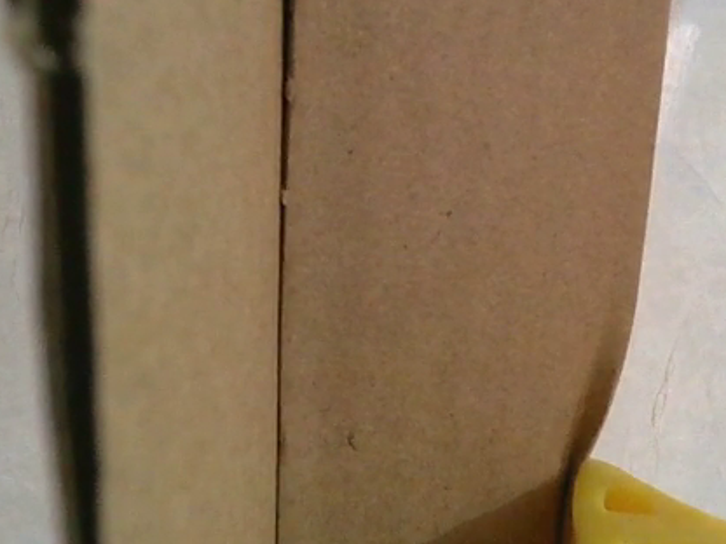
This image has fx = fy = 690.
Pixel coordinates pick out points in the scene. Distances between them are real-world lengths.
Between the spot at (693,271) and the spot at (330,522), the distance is 0.219 m.
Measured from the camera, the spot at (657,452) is 0.262 m away.
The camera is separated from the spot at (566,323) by 0.080 m.
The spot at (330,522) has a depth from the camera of 0.080 m.
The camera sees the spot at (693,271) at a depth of 0.254 m.
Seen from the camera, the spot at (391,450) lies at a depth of 0.079 m.
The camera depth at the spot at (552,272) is 0.079 m.
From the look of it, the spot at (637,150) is 0.079 m from the camera.
